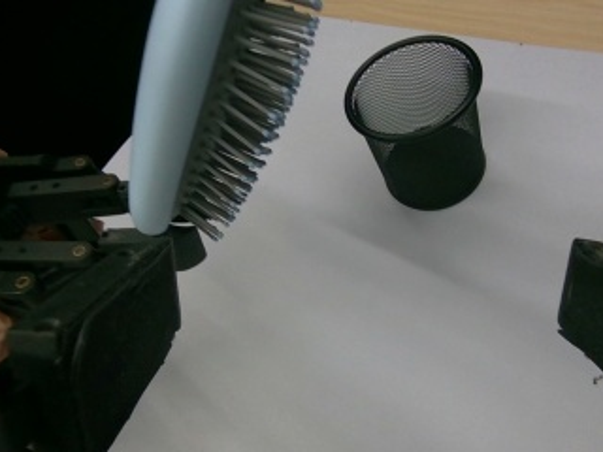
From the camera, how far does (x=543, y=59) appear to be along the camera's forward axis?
33.9cm

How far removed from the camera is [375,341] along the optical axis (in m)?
0.295

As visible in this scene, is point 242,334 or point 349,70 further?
point 349,70

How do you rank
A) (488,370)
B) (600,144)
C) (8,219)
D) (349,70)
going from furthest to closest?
(349,70)
(600,144)
(488,370)
(8,219)

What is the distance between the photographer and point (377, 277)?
0.317 meters

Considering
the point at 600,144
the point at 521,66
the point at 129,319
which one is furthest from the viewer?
the point at 521,66

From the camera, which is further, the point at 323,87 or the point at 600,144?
the point at 323,87

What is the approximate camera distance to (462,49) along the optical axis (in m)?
0.258

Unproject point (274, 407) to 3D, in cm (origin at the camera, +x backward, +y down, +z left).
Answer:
(-30.6, 13.5, 2.0)

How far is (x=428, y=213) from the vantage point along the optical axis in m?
0.322

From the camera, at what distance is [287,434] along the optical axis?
0.961 feet

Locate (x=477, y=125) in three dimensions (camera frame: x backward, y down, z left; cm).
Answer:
(-27.3, -6.9, -12.1)

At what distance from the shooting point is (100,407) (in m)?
0.063

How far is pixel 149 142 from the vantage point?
12.2 centimetres

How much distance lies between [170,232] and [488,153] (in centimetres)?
26.0

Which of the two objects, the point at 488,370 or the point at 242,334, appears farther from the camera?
the point at 242,334

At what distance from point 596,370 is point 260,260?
26.1cm

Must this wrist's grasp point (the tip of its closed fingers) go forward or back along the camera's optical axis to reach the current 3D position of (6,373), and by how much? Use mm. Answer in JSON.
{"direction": "back", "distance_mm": 53}

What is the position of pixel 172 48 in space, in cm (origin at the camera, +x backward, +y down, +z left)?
(-11.0, -4.7, 3.4)

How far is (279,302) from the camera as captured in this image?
0.345 metres

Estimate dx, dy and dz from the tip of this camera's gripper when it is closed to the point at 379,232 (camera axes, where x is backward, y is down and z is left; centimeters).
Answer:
(-22.2, -0.1, -4.8)

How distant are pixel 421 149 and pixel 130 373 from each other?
225mm

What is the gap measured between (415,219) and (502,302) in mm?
92

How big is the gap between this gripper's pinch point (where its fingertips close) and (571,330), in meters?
0.052

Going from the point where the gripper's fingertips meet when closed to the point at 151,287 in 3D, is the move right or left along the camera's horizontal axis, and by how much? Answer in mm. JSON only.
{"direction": "left", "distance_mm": 44}

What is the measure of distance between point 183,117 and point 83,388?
0.080m

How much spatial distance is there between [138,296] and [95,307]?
0.010m
